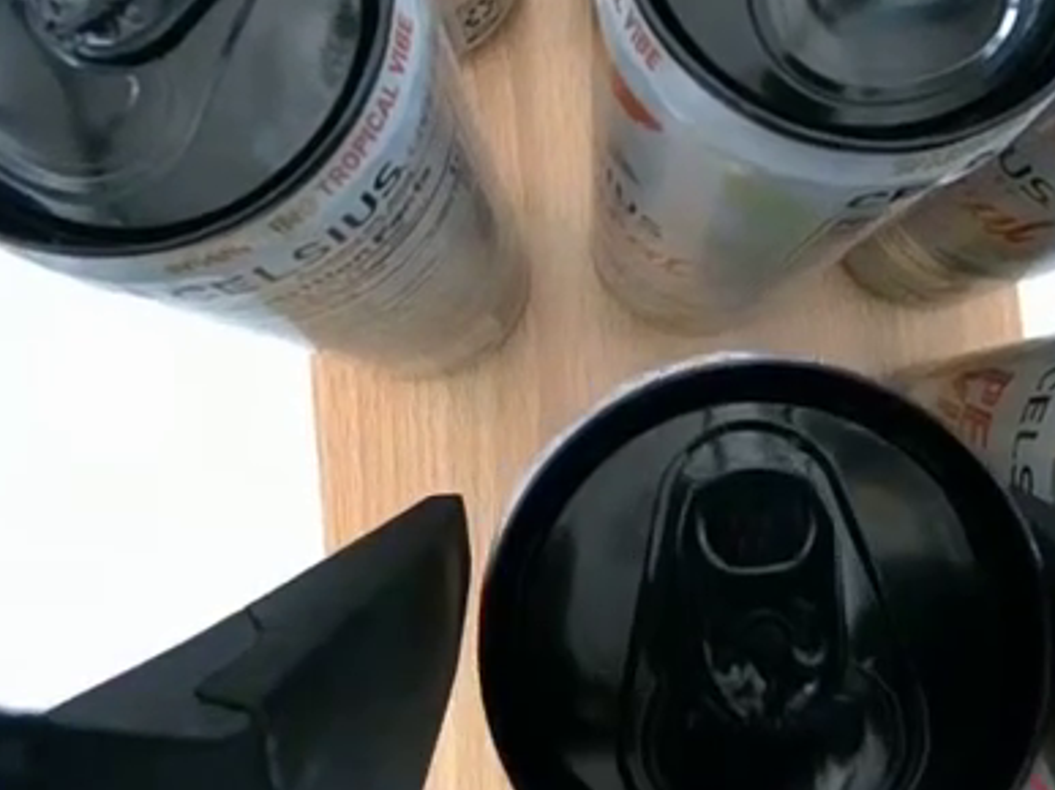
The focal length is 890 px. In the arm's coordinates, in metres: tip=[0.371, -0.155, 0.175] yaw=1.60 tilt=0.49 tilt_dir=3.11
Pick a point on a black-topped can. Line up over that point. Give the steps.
Black-topped can: pixel (761, 622)
Spot straight below the gripper: (714, 545)
Error right in the image ≈ 0.001 m
Error up in the image ≈ -0.006 m
Image right, in the arm's axes = (cos(yaw), sin(yaw)) = (cos(1.60), sin(1.60)) = (-0.029, 1.000)
Image up, in the arm's axes = (-sin(yaw), cos(yaw)) = (-1.000, -0.029)
Move = error right × image right + error up × image up = 0.001 × (-0.029, 1.000) + (-0.006) × (-1.000, -0.029) = (0.006, 0.001) m
New position = tip + move = (0.371, -0.155) + (0.006, 0.001) = (0.377, -0.154) m
Distance to move = √(0.006² + 0.001²) = 0.006 m
Lined up before moving (within 0.02 m)? 0.006 < 0.02, so yes
